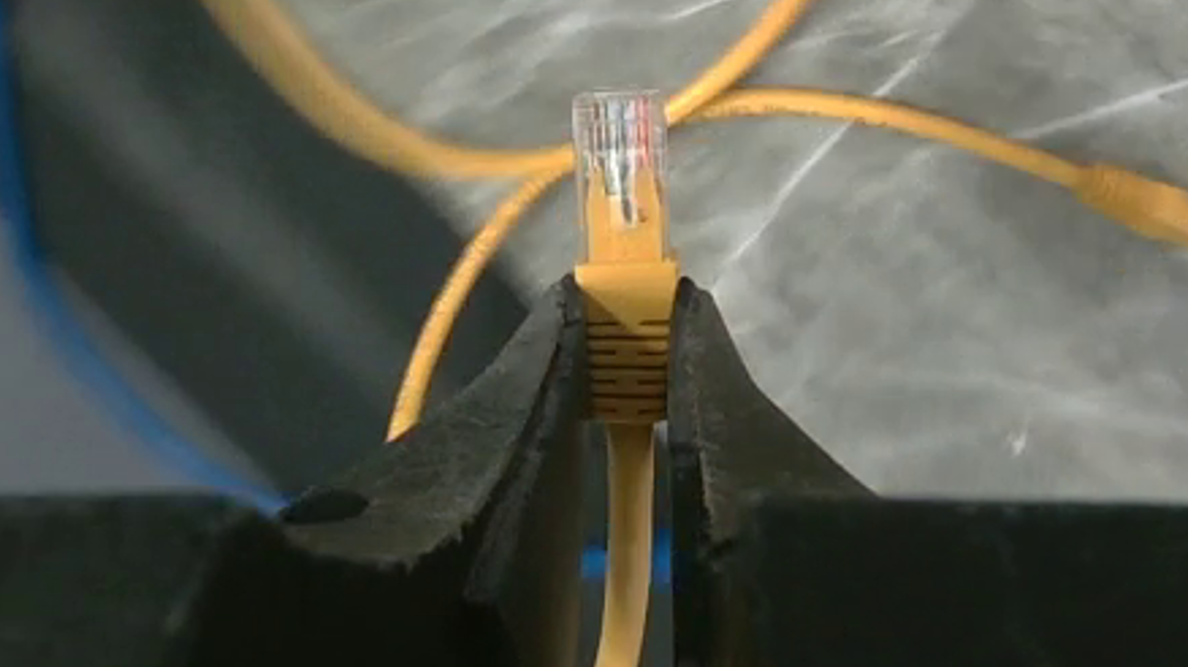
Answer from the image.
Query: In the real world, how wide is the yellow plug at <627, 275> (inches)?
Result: 0.4
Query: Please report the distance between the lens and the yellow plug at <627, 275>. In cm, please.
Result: 13.4
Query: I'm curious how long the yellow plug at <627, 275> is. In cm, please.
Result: 4.1
